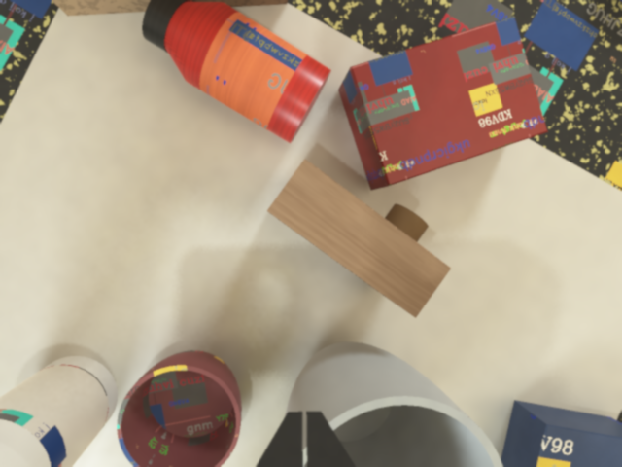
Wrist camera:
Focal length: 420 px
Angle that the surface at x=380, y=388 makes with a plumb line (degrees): 0
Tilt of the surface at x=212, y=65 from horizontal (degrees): 34
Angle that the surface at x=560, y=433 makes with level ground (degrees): 2
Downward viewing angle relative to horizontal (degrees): 84
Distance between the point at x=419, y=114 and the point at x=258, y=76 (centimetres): 8.8
